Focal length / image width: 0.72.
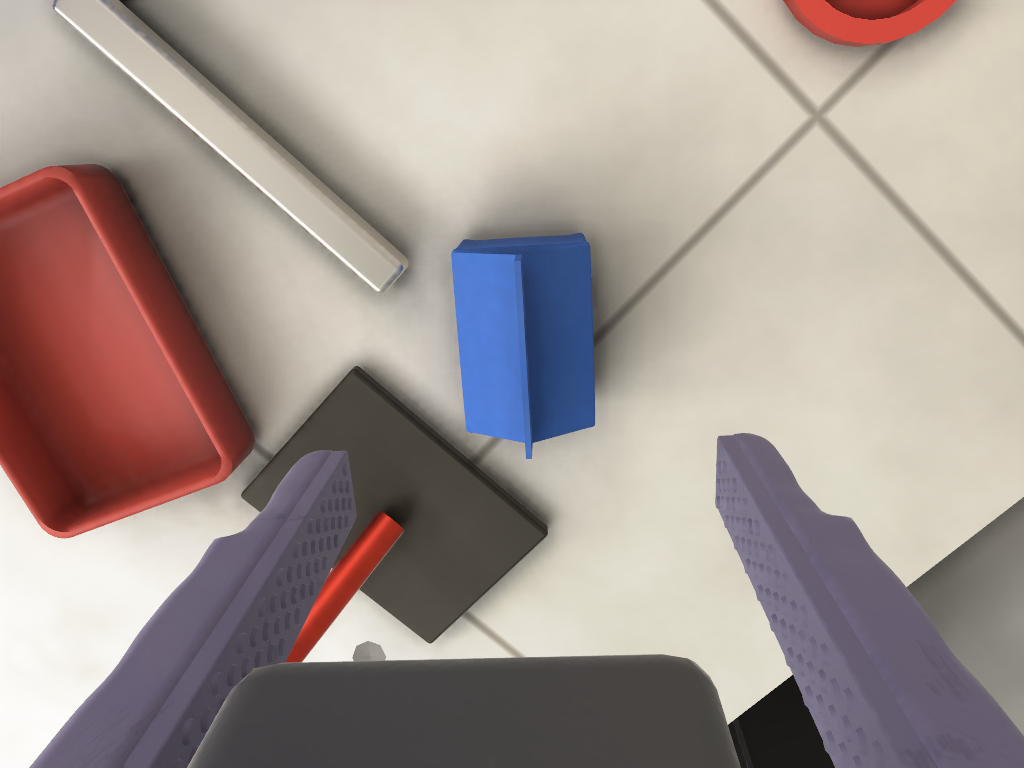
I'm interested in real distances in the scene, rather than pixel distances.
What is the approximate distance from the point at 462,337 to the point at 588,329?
4.6cm

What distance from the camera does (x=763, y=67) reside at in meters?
0.27

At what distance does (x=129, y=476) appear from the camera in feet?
1.07

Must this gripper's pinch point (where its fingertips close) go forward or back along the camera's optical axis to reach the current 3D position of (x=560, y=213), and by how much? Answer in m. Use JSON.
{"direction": "forward", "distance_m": 0.122}

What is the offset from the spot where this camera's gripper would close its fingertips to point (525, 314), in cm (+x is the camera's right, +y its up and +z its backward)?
(0.0, 4.4, -8.8)

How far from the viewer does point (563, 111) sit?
278 millimetres

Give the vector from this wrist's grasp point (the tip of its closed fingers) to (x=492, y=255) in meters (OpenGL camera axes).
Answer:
(-0.011, 0.064, -0.087)

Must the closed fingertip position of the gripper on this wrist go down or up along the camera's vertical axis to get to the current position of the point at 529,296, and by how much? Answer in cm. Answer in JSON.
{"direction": "up", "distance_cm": 5.0}

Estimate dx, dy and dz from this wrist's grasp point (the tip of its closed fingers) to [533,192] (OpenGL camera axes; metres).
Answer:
(0.004, 0.094, -0.120)

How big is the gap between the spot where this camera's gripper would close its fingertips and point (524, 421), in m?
0.09

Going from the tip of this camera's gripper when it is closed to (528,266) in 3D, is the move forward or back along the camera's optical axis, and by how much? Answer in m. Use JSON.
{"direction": "forward", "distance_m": 0.084}

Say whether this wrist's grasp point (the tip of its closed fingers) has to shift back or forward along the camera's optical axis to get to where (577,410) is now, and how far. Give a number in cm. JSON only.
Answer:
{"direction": "forward", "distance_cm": 10.9}

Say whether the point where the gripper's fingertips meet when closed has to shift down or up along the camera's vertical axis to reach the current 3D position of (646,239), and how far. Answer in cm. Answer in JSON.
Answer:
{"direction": "up", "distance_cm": 7.7}

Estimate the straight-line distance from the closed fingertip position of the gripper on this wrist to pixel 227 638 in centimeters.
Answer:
7.8

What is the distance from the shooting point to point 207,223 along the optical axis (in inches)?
11.66

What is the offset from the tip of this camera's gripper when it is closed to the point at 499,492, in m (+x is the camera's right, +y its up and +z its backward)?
(-0.010, -0.026, -0.152)

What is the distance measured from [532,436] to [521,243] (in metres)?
0.07

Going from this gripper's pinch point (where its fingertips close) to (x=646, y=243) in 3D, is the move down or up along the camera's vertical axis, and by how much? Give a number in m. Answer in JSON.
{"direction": "up", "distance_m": 0.075}

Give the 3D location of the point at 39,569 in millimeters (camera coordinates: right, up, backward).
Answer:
(-220, -86, -349)

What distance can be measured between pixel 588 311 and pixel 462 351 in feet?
0.16
